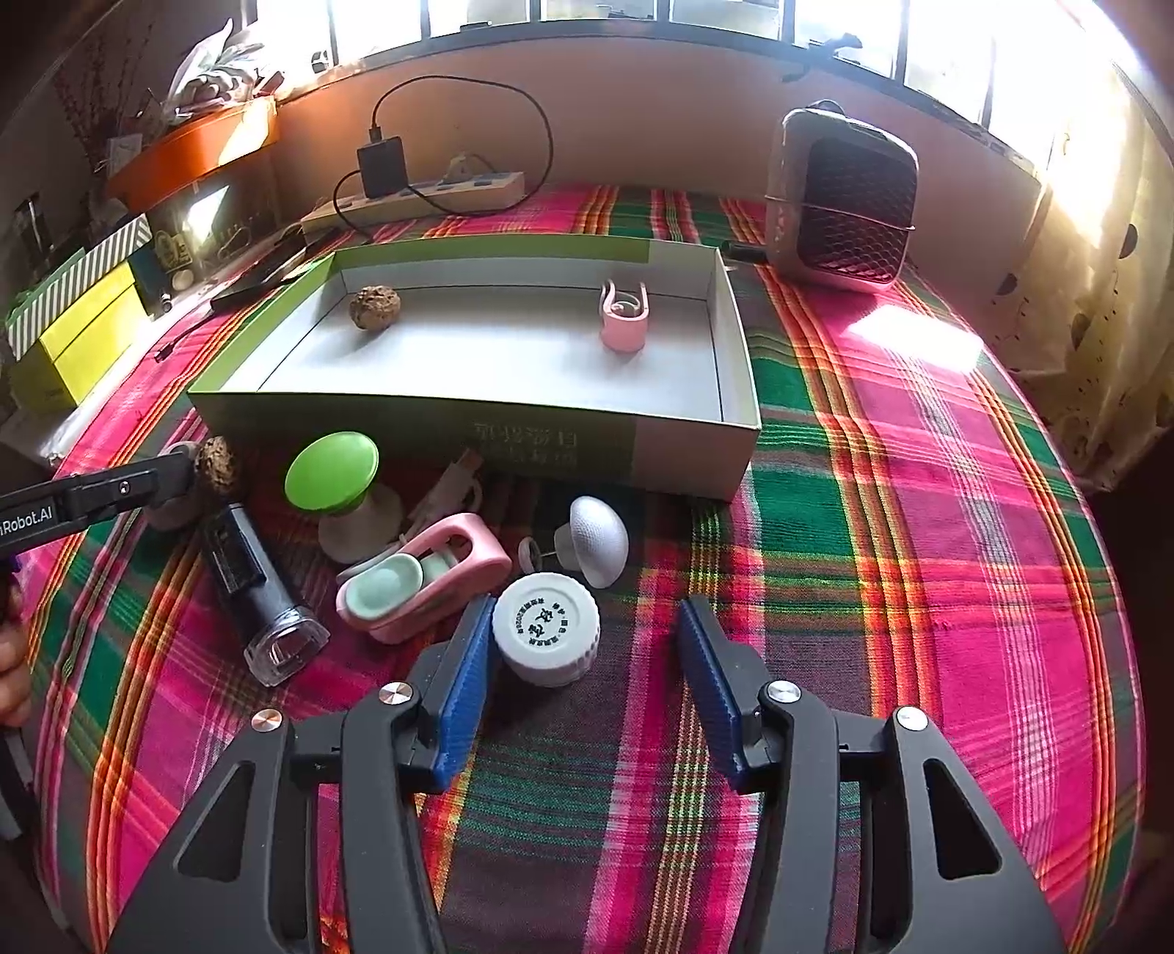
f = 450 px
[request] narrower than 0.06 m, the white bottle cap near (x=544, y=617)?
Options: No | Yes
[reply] Yes
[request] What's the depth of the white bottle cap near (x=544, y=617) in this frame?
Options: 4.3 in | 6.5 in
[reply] 4.3 in
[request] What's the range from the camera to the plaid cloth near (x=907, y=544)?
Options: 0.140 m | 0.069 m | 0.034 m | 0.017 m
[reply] 0.140 m
